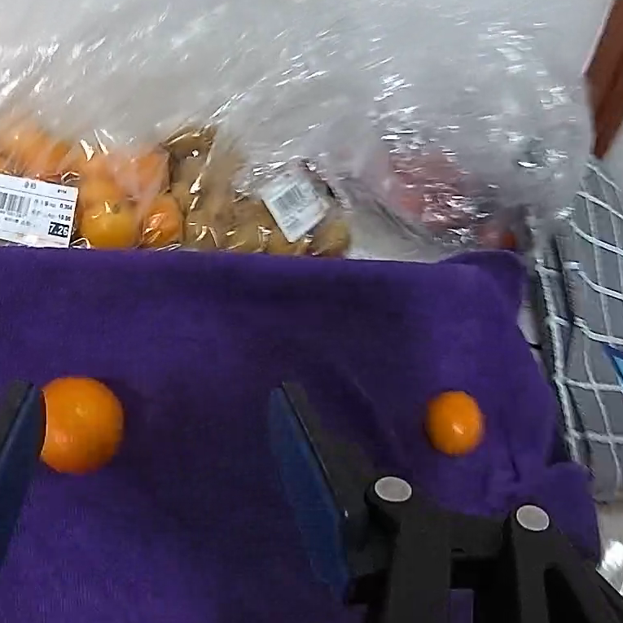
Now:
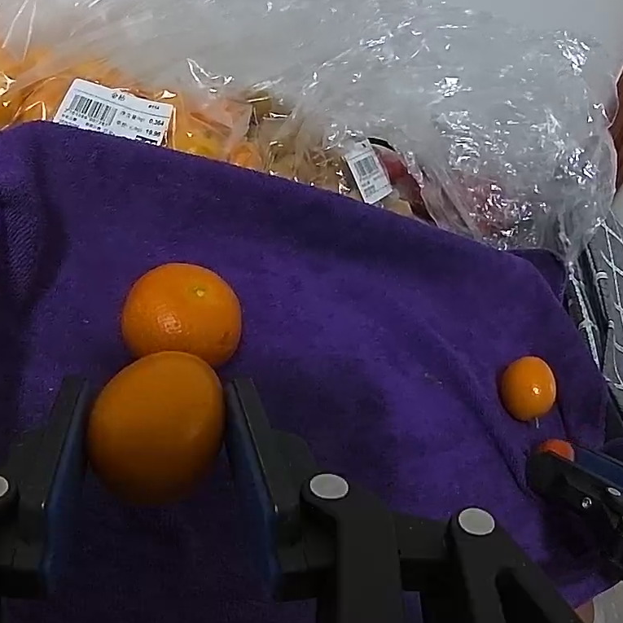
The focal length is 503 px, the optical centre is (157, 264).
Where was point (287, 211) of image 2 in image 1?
[192, 281]
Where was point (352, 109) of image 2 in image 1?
[276, 134]
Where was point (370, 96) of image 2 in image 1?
[295, 115]
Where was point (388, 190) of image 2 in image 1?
[316, 218]
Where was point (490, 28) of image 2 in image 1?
[420, 26]
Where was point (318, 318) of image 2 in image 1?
[226, 381]
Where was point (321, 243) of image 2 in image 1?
[233, 301]
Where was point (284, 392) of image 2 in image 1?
[179, 466]
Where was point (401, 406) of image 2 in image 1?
hidden
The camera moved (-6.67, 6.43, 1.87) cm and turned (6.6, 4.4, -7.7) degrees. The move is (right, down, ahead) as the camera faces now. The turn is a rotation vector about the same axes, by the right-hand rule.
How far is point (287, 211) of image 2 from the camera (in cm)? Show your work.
Match in image 1: (192, 281)
Lens distortion: small
With the camera's turn undone = (192, 281) rotated by (-6.6, -4.4, 7.7) degrees = (147, 341)
Parallax in x = 147 − 287 = -140 px
Pixels from centre = 147 − 157 = -10 px
Depth = (focal length × move right − pixels from centre × move ahead) ÷ parallax = (503 × (-6.67) − (-10) × 1.87) ÷ (-140) = (-3355.01 − (-18.7)) ÷ (-140) = -3336.31 ÷ (-140) = 23.8 cm
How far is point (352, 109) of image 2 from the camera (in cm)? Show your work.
Match in image 1: (276, 134)
Lens distortion: too large to triangulate
Estimated depth ≈ 29.2 cm
